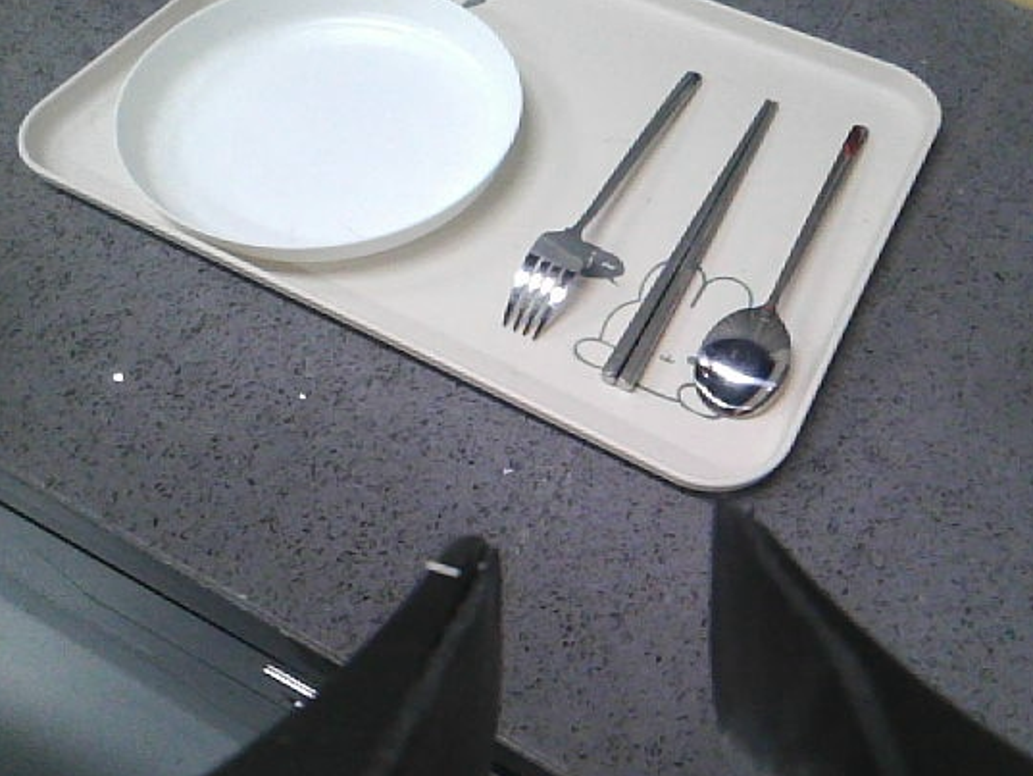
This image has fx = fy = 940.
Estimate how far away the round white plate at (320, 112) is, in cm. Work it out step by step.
Actual span: about 18.3 cm
Opposite edges: (116, 120), (518, 120)
Span in the image = 518 - 116 = 402 px
Distance = focal length * actual span / span in the image = 940 * 18.3 / 402 = 42.8 cm
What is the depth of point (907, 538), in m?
0.351
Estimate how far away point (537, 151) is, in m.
0.455
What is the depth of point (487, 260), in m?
0.416
